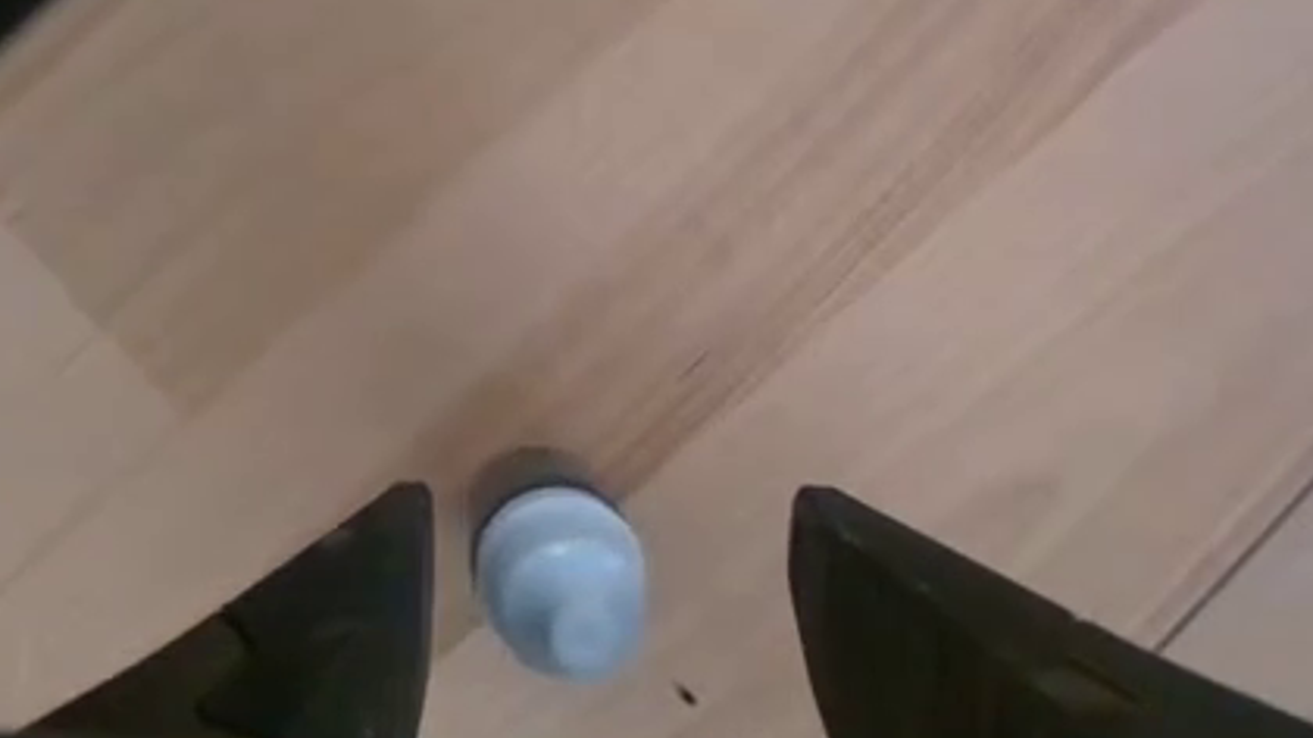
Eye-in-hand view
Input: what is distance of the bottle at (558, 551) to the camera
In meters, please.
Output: approx. 0.106 meters
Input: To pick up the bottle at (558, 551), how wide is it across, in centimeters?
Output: approx. 1.9 centimeters
